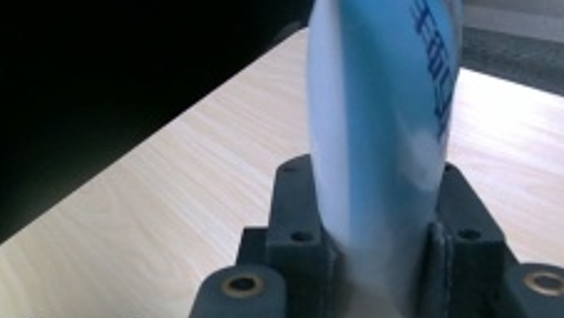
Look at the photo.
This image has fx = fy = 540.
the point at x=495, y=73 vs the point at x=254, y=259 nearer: the point at x=254, y=259
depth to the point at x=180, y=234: 20.1 inches
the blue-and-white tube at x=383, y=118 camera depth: 2.7 inches
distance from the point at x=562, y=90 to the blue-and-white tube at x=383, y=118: 60.7 inches
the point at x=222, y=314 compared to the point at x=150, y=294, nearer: the point at x=222, y=314
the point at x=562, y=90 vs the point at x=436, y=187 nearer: the point at x=436, y=187
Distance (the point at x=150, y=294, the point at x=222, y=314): 16.7 inches
